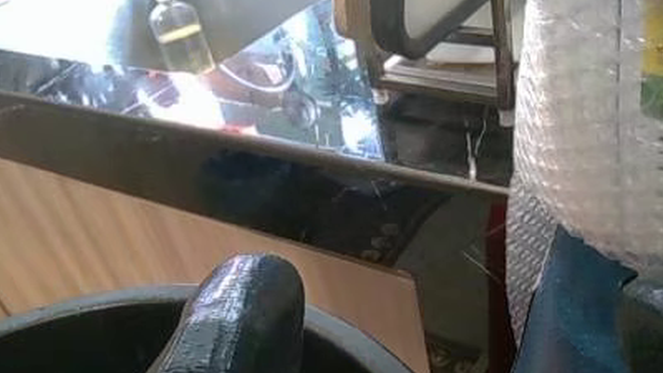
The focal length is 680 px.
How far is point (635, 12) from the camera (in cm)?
18.2
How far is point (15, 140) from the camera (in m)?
0.81
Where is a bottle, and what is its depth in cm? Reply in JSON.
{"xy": [174, 20], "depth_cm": 91.7}
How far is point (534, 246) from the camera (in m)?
0.38
